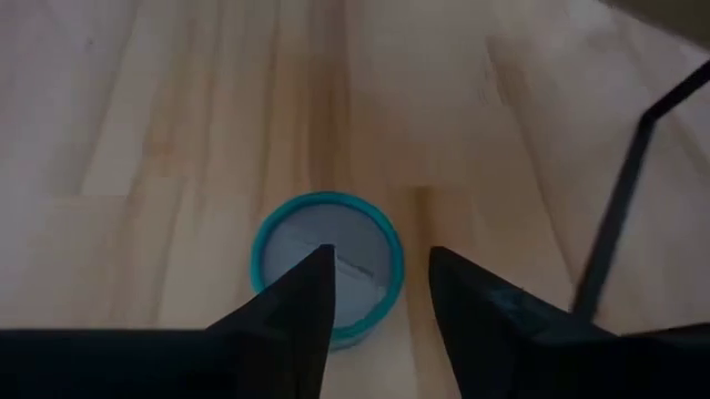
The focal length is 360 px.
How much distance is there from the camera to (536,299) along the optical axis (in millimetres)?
71

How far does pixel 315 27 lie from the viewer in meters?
0.254

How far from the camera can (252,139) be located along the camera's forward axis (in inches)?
7.90

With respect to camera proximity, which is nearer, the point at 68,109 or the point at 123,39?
the point at 68,109

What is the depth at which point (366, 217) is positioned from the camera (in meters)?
0.170

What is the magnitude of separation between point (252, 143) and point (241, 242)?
0.059 m

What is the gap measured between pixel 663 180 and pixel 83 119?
353 millimetres

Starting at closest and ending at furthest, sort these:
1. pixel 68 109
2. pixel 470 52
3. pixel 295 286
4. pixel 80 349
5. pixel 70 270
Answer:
pixel 80 349, pixel 295 286, pixel 70 270, pixel 68 109, pixel 470 52

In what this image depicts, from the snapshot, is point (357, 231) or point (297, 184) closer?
point (357, 231)

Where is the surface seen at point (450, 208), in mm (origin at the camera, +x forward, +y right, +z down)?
(198, 51, 3)

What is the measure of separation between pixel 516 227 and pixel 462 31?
0.166 m

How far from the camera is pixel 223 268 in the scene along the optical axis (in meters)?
0.164

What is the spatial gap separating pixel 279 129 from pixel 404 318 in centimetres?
12.4

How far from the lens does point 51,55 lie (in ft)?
0.693

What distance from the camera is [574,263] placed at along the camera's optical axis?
0.194m

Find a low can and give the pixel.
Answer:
(362, 246)

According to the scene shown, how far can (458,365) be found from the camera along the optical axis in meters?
0.087

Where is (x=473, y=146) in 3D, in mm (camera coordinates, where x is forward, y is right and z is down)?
(222, 72, -35)
